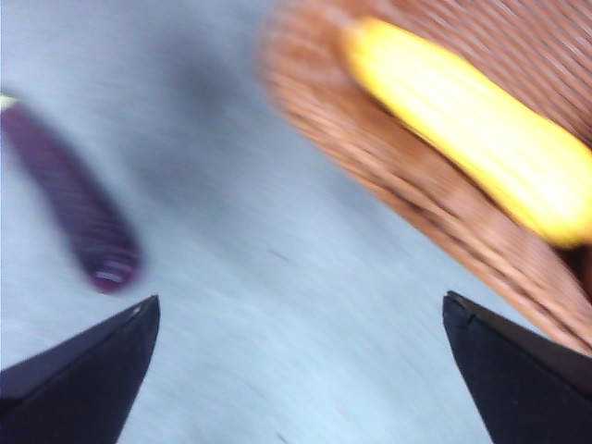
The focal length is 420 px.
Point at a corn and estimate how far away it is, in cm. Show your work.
Position in the image: (472, 129)
Edge pixels: (449, 159), (501, 88)
Size in the image = √((501 - 449)² + (159 - 88)²) = 88 px
True size ≈ 4.6 cm
Distance from the camera = focal length · true size / size in the image = 420 · 4.6 / 88 = 22.0 cm
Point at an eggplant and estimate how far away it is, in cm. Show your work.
Position in the image: (79, 213)
Edge pixels: (49, 205), (92, 177)
Size in the image = √((92 - 49)² + (205 - 177)²) = 51 px
True size ≈ 3.3 cm
Distance from the camera = focal length · true size / size in the image = 420 · 3.3 / 51 = 27.2 cm
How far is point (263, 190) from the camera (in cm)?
30.6
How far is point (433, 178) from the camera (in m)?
0.209
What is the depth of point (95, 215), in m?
0.270
